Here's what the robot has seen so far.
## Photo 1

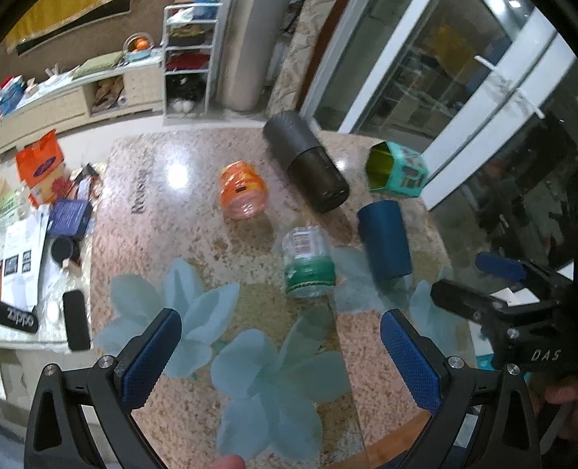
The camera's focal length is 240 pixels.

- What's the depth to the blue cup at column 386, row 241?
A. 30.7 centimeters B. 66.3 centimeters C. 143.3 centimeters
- A
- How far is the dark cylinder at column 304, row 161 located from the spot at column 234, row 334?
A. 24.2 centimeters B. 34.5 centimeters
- A
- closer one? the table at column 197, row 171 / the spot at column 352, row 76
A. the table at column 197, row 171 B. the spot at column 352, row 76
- A
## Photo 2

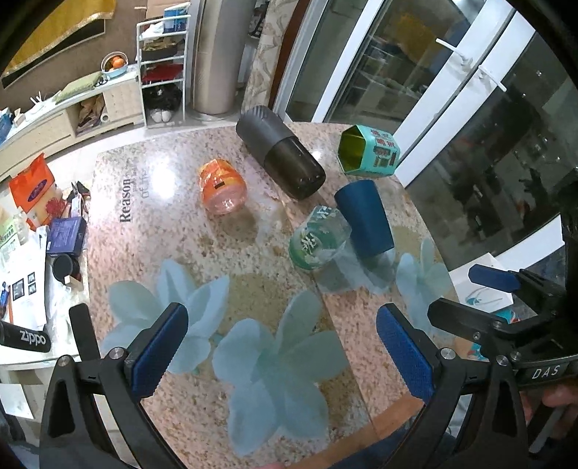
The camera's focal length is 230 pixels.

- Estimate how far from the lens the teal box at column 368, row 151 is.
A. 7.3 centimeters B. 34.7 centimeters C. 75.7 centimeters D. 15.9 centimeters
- B
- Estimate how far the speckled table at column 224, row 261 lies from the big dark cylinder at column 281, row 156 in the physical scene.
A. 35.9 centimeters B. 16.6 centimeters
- B
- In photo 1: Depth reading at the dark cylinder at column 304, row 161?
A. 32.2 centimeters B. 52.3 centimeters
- A
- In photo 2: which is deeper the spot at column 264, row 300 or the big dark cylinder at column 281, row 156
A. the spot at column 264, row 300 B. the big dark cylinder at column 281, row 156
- B
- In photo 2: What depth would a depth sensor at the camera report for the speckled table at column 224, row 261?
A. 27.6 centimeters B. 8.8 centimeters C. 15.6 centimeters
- A
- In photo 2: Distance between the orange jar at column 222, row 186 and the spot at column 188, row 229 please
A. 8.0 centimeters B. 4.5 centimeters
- A
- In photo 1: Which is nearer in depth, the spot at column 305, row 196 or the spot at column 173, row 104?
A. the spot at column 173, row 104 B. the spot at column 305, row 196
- B
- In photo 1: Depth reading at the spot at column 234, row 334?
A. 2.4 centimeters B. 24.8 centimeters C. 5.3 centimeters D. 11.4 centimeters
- B
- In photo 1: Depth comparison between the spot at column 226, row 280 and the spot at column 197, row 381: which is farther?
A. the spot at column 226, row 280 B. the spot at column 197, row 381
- A
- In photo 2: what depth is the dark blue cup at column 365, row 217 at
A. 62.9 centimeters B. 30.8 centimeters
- B
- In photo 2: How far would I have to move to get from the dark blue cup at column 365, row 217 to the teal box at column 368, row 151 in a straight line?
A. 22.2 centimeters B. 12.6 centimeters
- B
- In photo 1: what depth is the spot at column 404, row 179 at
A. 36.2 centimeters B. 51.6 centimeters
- A
